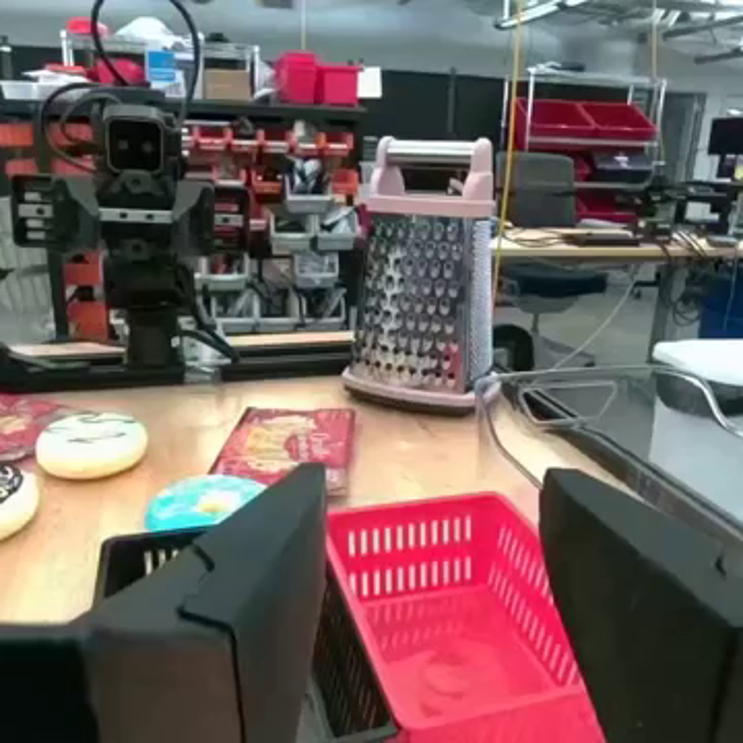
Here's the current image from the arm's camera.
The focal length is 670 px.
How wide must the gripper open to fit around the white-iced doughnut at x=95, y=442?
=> Best guess: 8.1 cm.
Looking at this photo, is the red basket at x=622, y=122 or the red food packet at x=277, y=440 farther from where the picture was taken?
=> The red basket is the more distant one.
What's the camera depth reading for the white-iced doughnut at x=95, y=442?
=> 51.5 cm, roughly.
